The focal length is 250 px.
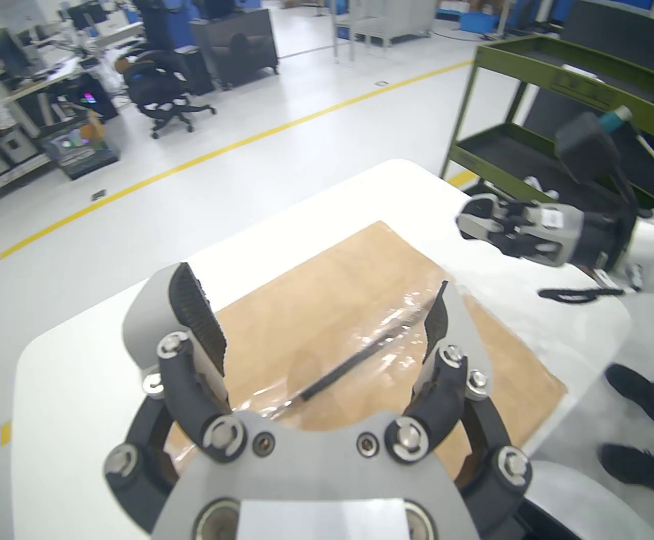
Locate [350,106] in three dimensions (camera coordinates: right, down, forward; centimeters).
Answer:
(30.1, -157.9, 227.4)

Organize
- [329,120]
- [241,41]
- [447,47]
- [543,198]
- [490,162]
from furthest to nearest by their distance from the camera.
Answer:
[447,47]
[241,41]
[329,120]
[490,162]
[543,198]

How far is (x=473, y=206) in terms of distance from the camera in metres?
0.302

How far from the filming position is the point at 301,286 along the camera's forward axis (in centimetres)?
26.6

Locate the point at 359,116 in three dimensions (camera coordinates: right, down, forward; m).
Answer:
(0.365, -1.398, 2.145)

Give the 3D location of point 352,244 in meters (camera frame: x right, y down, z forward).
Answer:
(0.041, -0.033, 0.292)

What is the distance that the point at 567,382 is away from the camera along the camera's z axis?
318 millimetres

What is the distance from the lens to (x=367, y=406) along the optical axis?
198 mm

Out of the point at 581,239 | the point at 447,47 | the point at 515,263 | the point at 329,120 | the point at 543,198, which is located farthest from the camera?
the point at 447,47

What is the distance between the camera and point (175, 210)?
1.626 metres

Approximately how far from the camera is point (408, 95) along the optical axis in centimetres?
230.0

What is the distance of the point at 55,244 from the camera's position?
1564 millimetres

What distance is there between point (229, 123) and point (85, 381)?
2.575m

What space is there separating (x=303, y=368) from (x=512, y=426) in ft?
0.555

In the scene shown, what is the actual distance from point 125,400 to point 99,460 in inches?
3.36

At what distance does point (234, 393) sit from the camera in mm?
212

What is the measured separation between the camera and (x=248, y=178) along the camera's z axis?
176.0 centimetres

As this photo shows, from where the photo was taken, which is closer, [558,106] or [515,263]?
[515,263]

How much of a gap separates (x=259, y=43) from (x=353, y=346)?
3761 mm

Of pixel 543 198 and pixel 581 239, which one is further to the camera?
pixel 543 198

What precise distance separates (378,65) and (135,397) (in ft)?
12.430

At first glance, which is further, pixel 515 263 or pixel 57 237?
pixel 57 237

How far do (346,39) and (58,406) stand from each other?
4.938m
